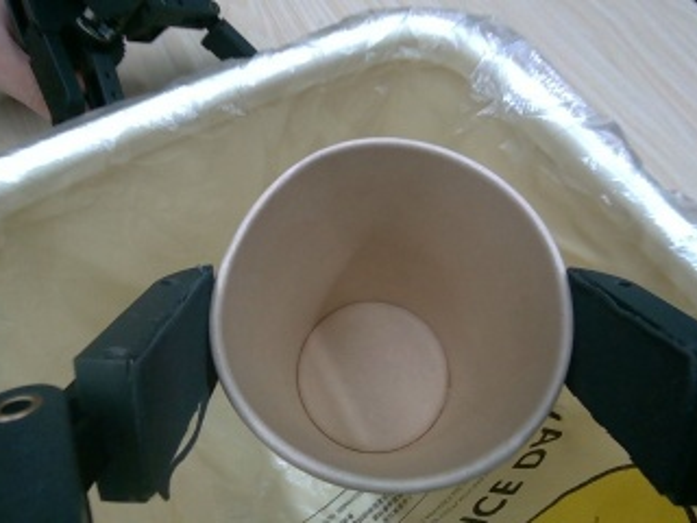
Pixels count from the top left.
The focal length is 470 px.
Quick one: depth of the tan paper cup seen at [390, 327] in inches? Answer in a sentence. I'd say 6.7 in.
How far is the tan paper cup seen at [390, 327] from pixel [297, 151] in inches? Tell me briefly. About 2.7 in apart.
Depth comparison between pixel [1, 332] and pixel [101, 369]: which is farther? Answer in a sentence. Pixel [1, 332] is the more distant one.
What's the depth of pixel [297, 151] in this frame in inches? Answer in a sentence. That's 6.3 in.
